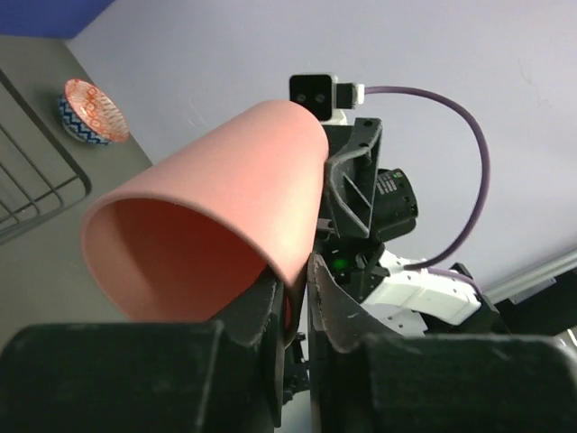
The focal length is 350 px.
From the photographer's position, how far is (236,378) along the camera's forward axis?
40mm

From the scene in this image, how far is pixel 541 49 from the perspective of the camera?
679mm

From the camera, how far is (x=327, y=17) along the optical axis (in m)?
0.681

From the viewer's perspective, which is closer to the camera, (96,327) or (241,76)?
(96,327)

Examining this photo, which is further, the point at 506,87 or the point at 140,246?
the point at 506,87

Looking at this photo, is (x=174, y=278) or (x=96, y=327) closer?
(x=96, y=327)

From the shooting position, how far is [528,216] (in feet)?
2.542

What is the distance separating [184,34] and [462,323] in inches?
28.59

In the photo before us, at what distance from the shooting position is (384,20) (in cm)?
67.7

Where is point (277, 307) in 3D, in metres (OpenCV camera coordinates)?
(-0.004, 0.024, 0.093)

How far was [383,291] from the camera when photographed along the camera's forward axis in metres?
0.420

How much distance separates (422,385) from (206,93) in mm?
782

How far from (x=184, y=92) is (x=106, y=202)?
0.695m

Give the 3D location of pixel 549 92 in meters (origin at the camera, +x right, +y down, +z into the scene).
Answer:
(0.516, -0.251, 0.700)

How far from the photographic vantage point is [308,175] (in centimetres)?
16.7

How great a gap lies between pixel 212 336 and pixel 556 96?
35.29 inches

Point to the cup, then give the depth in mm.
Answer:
[224, 189], 118 mm

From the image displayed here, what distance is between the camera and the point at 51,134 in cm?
51.4
